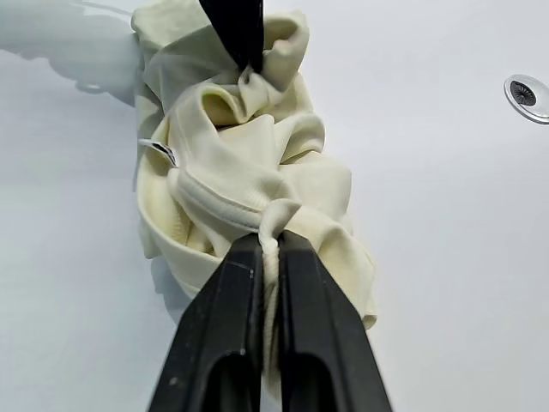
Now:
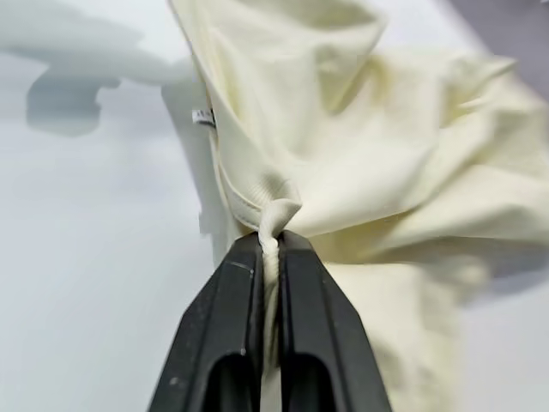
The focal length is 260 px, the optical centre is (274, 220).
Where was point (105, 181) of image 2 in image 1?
hidden
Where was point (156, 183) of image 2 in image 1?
hidden
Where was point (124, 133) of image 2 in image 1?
hidden
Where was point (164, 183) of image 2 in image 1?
hidden
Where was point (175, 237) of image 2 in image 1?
hidden
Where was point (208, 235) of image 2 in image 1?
hidden
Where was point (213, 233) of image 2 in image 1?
hidden
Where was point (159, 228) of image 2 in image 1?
hidden
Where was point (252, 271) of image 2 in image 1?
on the gripper
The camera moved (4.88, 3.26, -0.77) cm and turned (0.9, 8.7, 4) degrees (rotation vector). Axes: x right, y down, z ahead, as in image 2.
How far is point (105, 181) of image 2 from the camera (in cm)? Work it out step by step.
In image 1: hidden, so can't triangulate
Estimated depth ≈ 16.2 cm
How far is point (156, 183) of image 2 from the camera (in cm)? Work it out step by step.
In image 1: hidden, so can't triangulate
Estimated depth ≈ 17.0 cm
